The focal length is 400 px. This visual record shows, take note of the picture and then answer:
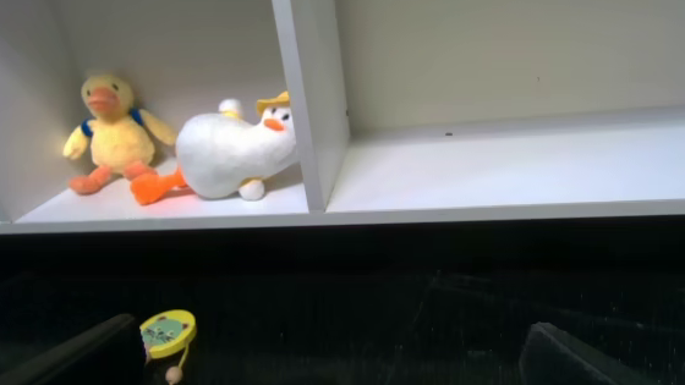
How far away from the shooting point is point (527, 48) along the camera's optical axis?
43.0cm

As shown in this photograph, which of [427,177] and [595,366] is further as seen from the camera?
[427,177]

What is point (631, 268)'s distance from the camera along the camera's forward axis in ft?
1.135

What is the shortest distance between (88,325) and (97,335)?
0.360 m

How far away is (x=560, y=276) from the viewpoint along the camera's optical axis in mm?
348

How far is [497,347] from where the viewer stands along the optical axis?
29.2 cm

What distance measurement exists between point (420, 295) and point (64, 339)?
0.329 meters

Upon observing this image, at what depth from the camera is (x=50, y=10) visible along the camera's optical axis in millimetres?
428

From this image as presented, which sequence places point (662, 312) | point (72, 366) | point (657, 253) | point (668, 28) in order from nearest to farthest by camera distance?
1. point (72, 366)
2. point (662, 312)
3. point (657, 253)
4. point (668, 28)

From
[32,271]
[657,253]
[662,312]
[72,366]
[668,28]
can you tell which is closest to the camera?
[72,366]

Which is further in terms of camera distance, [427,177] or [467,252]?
[467,252]

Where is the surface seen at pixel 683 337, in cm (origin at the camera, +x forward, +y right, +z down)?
(27.9, 23.6, 10.1)

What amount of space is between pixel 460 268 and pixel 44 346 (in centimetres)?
38.9

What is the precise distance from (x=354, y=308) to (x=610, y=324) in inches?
7.70

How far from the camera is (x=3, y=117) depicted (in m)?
0.369

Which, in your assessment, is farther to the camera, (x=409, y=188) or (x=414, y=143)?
(x=414, y=143)

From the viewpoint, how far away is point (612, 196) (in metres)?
0.295

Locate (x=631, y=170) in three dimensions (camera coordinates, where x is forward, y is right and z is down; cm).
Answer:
(32.6, 23.3, -1.8)

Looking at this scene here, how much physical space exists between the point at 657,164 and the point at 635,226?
88mm

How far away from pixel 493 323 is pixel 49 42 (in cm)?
51.8

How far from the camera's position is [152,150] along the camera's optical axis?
448mm

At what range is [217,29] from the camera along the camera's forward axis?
43.2cm

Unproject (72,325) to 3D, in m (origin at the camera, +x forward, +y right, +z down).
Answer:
(0.374, -0.260, 0.129)
